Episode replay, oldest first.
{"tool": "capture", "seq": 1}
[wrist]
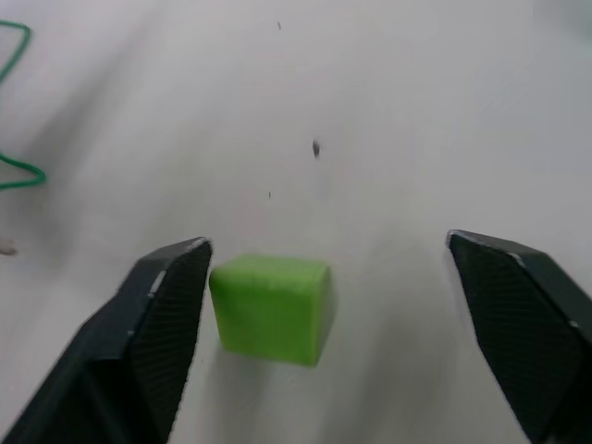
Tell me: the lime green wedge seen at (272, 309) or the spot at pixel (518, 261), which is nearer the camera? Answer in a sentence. The nearer one is the spot at pixel (518, 261).
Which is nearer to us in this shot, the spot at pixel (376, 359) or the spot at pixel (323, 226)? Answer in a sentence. It's the spot at pixel (376, 359).
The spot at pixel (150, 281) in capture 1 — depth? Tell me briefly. Estimated at 6.8 centimetres.
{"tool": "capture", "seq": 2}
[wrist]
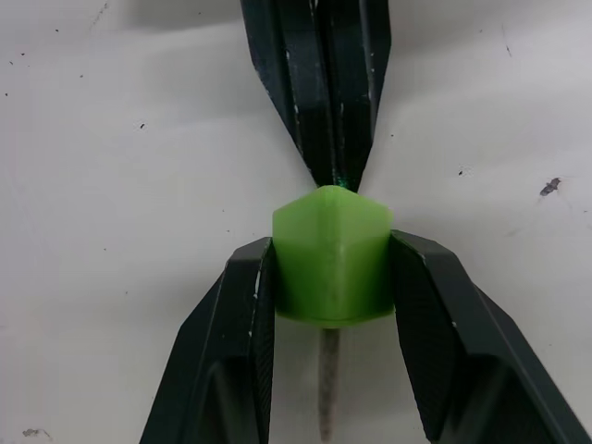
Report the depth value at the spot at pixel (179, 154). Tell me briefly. 10.7 centimetres or so.
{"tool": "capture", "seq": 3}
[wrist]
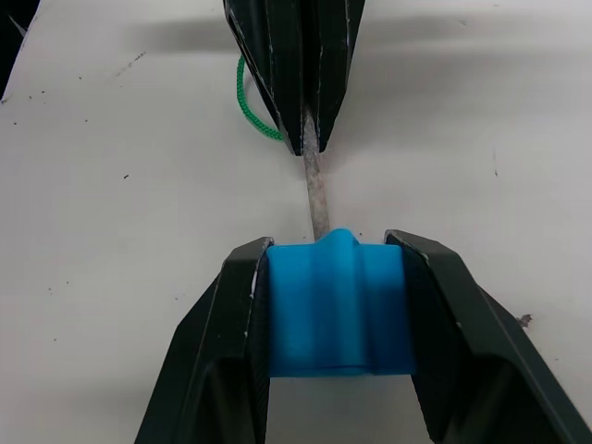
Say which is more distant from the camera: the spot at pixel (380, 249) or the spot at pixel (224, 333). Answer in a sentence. I think the spot at pixel (380, 249).
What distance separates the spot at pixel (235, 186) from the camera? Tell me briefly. Approximately 11.1 centimetres.
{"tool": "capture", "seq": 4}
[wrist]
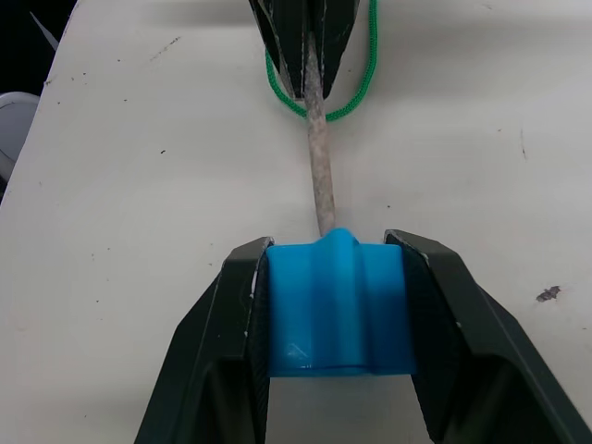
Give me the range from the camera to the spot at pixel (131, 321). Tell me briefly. 9.8 centimetres from the camera.
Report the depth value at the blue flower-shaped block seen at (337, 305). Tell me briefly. Estimated at 7.3 centimetres.
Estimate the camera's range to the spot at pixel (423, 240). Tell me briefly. Around 8.6 centimetres.
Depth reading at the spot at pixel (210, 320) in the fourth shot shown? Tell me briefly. Somewhere near 6.4 centimetres.
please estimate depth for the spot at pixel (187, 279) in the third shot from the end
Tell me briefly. 10.0 centimetres.
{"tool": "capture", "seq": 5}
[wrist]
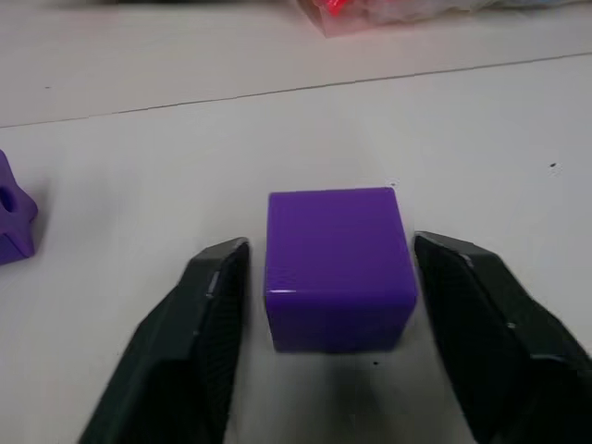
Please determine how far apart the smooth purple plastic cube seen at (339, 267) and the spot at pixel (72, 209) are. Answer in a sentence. I'd say 10.4 centimetres.
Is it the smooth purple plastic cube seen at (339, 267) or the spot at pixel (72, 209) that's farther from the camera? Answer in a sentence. The spot at pixel (72, 209) is further away.
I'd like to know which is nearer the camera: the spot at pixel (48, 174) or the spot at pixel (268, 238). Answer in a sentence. Pretty sure it's the spot at pixel (268, 238).
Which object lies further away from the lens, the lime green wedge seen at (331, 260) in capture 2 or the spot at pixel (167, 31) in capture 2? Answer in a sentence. That would be the spot at pixel (167, 31) in capture 2.
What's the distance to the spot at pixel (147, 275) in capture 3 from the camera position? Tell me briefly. About 10.1 centimetres from the camera.
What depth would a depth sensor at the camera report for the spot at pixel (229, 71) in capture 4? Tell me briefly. Approximately 13.1 centimetres.
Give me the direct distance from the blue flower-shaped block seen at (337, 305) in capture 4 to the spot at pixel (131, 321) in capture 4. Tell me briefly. Estimated: 5.9 centimetres.
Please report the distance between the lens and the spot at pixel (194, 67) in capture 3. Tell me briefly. Somewhere near 13.2 centimetres.
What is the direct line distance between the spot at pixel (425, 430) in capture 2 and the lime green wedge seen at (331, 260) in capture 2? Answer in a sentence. It comes to 3.8 centimetres.
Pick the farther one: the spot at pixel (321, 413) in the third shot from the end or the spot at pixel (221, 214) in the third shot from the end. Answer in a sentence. The spot at pixel (221, 214) in the third shot from the end is the more distant one.
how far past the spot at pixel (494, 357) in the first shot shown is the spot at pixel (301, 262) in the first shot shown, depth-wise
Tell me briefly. 2.7 centimetres.
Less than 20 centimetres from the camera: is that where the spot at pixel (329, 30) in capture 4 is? yes
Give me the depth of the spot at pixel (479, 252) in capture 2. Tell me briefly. 9.8 centimetres.
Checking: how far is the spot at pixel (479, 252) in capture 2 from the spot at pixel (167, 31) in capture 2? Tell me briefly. 11.6 centimetres
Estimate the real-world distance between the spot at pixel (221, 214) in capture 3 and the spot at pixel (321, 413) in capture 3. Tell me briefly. About 5.9 centimetres apart.
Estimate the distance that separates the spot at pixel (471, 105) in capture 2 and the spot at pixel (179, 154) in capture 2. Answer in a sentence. I'd say 8.8 centimetres.
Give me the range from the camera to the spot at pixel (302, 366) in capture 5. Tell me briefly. 9.1 centimetres.
